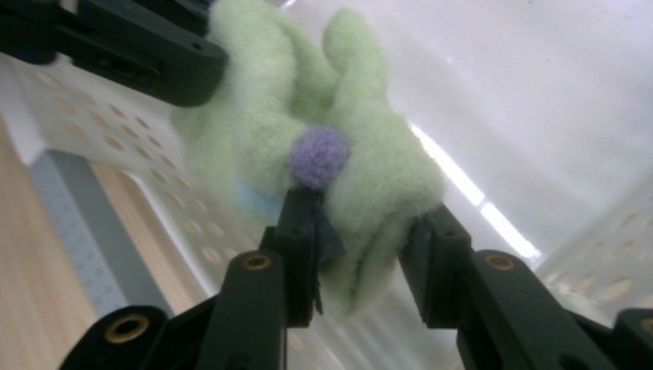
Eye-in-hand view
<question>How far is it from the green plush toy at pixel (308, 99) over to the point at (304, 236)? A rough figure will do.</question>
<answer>about 0.05 m</answer>
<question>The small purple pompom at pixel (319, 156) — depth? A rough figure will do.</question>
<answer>about 0.08 m</answer>
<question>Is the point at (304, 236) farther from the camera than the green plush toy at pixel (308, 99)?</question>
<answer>no</answer>
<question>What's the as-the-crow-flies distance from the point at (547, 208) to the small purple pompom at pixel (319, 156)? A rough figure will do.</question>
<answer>about 0.12 m</answer>
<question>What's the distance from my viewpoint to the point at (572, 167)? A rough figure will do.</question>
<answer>about 0.14 m</answer>
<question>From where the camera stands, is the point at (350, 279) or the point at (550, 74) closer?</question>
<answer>the point at (350, 279)</answer>
